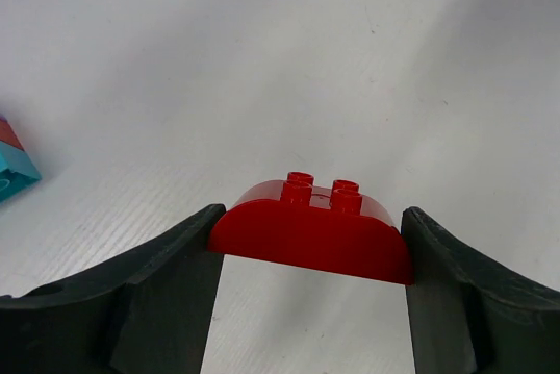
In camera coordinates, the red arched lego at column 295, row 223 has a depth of 12 cm.
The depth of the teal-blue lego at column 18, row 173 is 20 cm.
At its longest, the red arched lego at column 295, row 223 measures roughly 5 cm.
